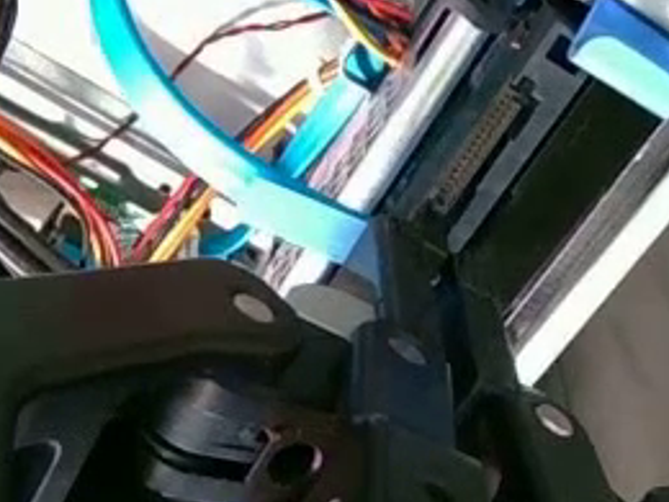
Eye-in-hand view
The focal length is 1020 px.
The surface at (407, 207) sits 163 mm from the camera.
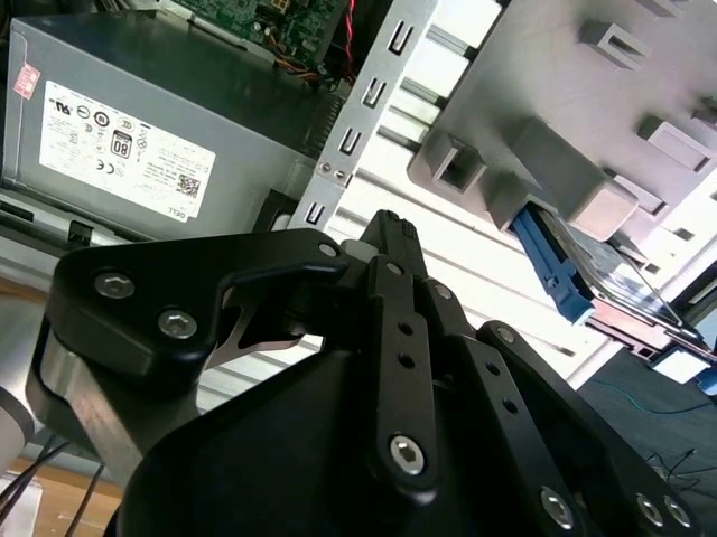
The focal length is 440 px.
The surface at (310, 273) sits 106 mm from the camera.
